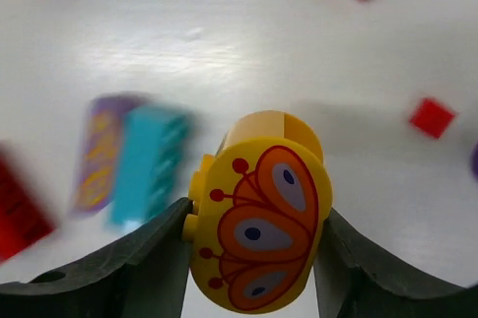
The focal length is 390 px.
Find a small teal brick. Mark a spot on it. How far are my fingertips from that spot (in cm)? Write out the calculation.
Where the fingertips would meet: pixel (251, 208), depth: about 14.9 cm
Small teal brick: pixel (156, 132), depth: about 18.1 cm
Ahead = object depth - fingertip depth = 18.1 - 14.9 = 3.2 cm
Right of the fingertips: about -4.6 cm
Down from the fingertips: about -3.1 cm
Straight-line distance = sqrt(ahead^2 + right^2 + down^2) = sqrt(3.2^2 + (-4.6)^2 + (-3.1)^2) = 6.4 cm
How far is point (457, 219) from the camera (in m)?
0.205
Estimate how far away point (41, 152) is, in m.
0.221
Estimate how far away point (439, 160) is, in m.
0.199
